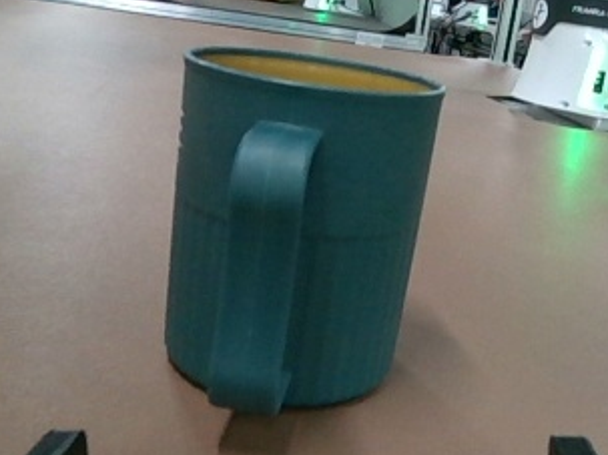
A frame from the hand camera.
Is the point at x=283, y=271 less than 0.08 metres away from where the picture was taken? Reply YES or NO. NO
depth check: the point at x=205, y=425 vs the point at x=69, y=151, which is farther The point at x=69, y=151
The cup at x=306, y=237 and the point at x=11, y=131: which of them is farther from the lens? The point at x=11, y=131
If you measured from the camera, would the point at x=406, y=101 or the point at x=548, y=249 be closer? The point at x=406, y=101
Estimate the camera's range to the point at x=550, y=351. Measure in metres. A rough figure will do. 0.29 metres
